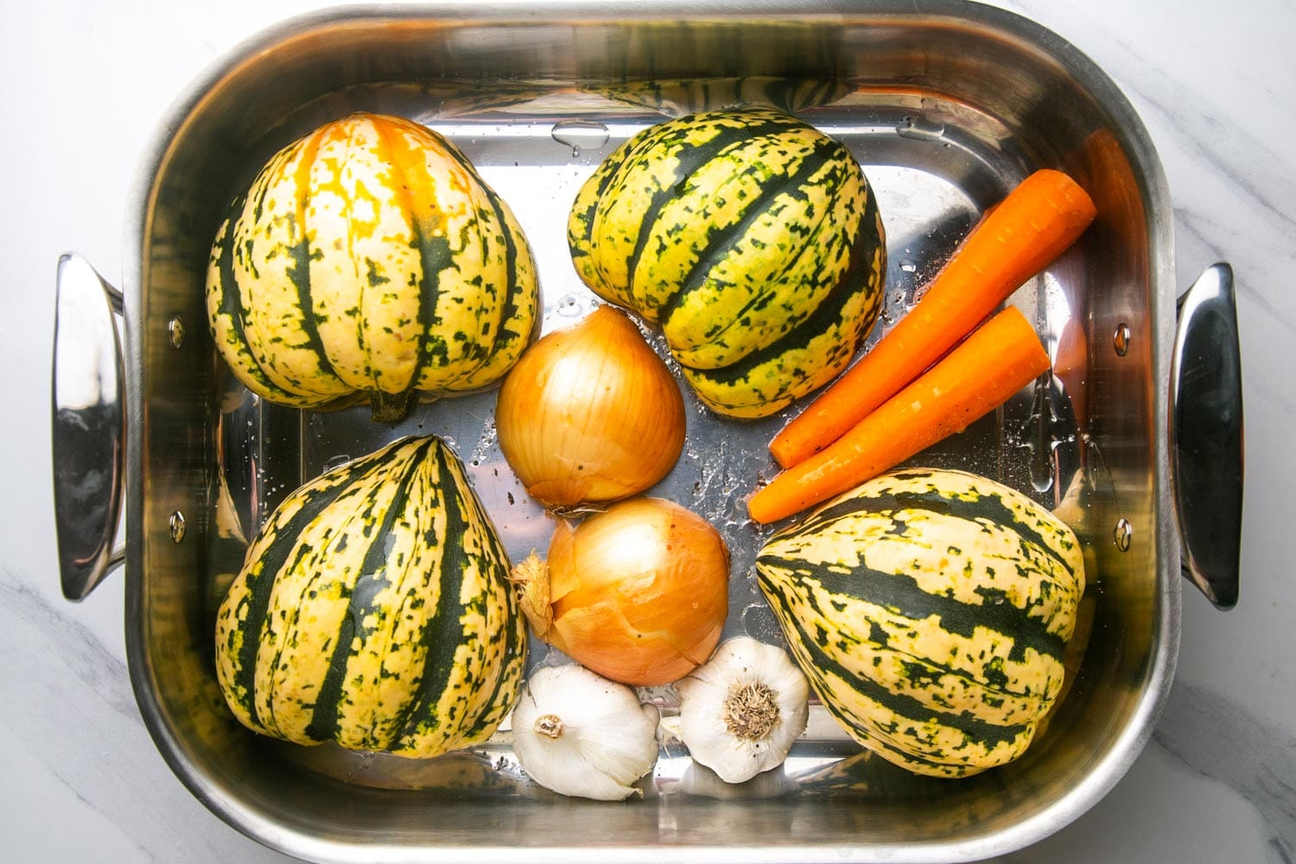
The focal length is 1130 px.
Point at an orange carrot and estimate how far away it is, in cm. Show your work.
Location: (949, 306)
Opposite edges: (780, 464), (1076, 184)
Size in pixels = √((1076 − 780)² + (464 − 184)²) = 407 px
True size ≈ 16.8 cm
Distance from the camera = focal length × true size / size in pixels = 1130 × 16.8 / 407 = 46.6 cm
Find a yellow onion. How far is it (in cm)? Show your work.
Location: (630, 591)
Opposite edges: (521, 599), (726, 586)
Size in pixels = √((726 − 521)² + (599 − 586)²) = 205 px
True size ≈ 8.0 cm
Distance from the camera = focal length × true size / size in pixels = 1130 × 8.0 / 205 = 44.1 cm
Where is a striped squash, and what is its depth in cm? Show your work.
Location: (930, 614)
Opposite edges: (797, 524), (1051, 702)
Size in pixels = √((1051 − 797)² + (702 − 524)²) = 310 px
True size ≈ 11.3 cm
Distance from the camera = focal length × true size / size in pixels = 1130 × 11.3 / 310 = 41.2 cm
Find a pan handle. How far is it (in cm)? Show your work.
Location: (85, 425)
Opposite edges: (80, 257), (85, 594)
Size in pixels = √((85 − 80)² + (594 − 257)²) = 337 px
True size ≈ 11.8 cm
Distance from the camera = focal length × true size / size in pixels = 1130 × 11.8 / 337 = 39.6 cm
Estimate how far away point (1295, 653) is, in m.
0.485
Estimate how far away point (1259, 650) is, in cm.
48.5
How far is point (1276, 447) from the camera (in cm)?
48.5
